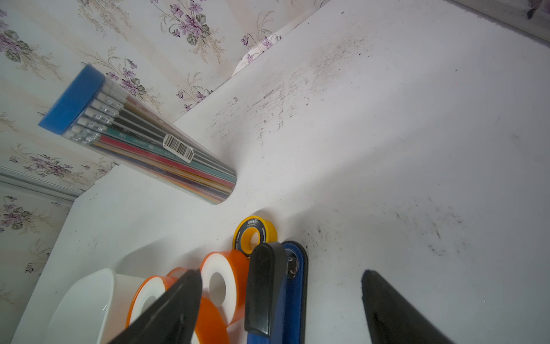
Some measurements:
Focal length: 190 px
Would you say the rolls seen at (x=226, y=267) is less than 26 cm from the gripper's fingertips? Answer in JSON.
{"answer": true}
